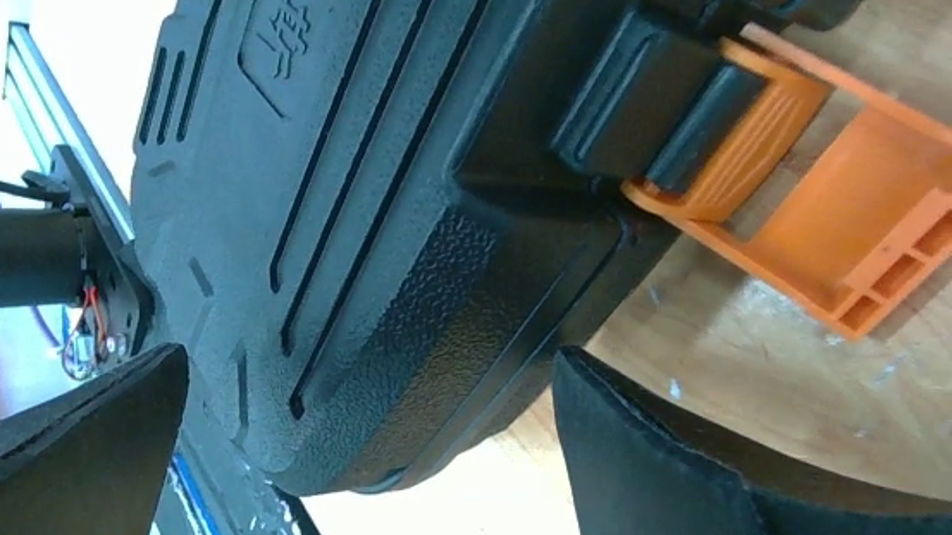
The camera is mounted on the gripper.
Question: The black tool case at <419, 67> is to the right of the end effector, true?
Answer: yes

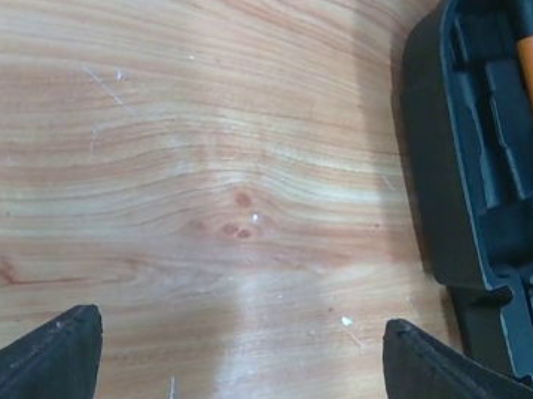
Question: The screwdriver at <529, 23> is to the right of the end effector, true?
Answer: yes

